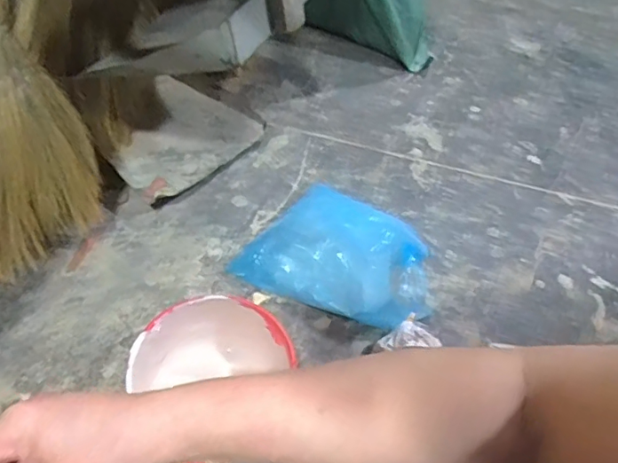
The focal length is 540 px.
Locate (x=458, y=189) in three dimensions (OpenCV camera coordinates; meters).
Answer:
(0.271, -0.076, 0.968)

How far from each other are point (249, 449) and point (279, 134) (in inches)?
30.76

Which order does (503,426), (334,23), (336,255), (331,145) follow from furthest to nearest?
(334,23) → (331,145) → (336,255) → (503,426)

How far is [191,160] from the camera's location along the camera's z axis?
900mm

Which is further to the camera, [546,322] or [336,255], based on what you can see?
[546,322]

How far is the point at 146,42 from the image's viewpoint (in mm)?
771

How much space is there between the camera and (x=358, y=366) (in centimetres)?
31.5

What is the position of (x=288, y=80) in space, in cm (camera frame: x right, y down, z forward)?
(-4.3, -31.2, 110.4)

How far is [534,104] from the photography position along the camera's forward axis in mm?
1136

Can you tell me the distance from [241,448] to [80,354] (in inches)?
19.63

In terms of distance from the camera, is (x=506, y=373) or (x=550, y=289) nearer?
(x=506, y=373)

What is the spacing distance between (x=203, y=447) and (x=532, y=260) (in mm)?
721

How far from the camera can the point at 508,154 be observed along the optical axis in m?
1.042

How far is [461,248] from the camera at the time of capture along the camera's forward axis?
87.9 centimetres

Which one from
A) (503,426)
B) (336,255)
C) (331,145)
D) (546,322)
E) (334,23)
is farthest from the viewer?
(334,23)

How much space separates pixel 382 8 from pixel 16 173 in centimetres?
75.6

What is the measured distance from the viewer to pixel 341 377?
1.013ft

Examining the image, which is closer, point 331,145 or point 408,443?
point 408,443

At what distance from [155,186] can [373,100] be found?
510mm

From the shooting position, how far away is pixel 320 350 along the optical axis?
74.6cm

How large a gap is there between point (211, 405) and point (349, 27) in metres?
1.028

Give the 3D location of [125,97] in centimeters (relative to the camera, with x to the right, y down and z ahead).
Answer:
(-29.4, -21.6, 85.8)

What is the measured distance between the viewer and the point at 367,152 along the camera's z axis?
1009mm
